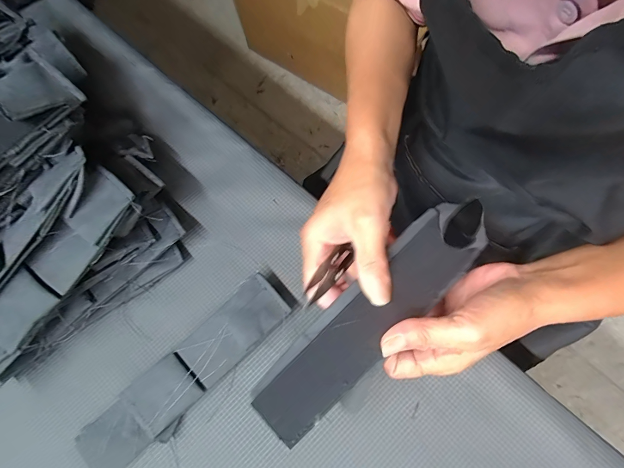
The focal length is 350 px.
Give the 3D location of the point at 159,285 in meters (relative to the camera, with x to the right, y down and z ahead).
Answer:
(-0.142, 0.048, 0.333)

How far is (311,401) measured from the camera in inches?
8.46

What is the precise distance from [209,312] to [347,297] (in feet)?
0.50

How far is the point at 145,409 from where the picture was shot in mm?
289

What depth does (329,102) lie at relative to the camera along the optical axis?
4.273 feet

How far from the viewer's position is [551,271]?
22.3cm

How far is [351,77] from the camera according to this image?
0.29 metres

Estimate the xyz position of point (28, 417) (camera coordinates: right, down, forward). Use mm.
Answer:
(-348, 227, 449)

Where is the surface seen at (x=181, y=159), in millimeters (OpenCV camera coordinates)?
(-135, -77, 368)

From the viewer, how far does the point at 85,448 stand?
291 mm

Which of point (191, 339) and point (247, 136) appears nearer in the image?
point (191, 339)

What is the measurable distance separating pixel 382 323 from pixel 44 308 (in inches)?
9.87

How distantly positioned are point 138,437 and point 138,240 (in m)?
0.16

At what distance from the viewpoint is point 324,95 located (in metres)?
1.31

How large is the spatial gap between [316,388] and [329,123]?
1.19 meters

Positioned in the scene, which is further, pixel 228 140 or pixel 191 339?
pixel 228 140

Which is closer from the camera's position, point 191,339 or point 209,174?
point 191,339

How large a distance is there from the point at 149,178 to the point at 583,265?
345 mm

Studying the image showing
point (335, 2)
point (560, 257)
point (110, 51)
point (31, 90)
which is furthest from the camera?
point (335, 2)

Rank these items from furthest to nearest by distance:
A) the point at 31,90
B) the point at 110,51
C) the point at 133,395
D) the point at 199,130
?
the point at 110,51 → the point at 199,130 → the point at 133,395 → the point at 31,90

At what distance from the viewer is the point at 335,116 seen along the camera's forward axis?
1.29 m

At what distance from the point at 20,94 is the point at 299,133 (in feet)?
3.55

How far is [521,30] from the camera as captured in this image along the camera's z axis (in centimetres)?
19.8
